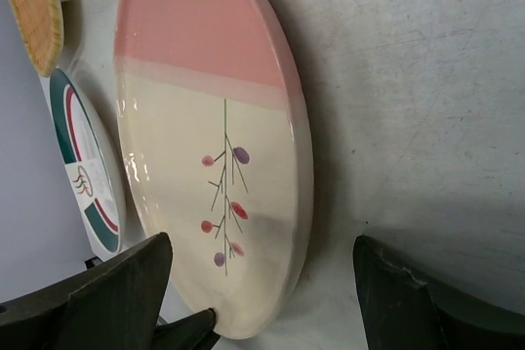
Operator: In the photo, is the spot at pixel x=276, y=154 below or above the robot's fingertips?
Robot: The spot at pixel x=276, y=154 appears above the robot's fingertips in the photo.
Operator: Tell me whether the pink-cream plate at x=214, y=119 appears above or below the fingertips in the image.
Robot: In the image, the pink-cream plate at x=214, y=119 is above the fingertips.
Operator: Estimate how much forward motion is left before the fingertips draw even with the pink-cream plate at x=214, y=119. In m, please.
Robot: Around 0.07m forward.
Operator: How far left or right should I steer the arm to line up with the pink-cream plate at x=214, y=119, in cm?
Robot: Probably 3cm left.
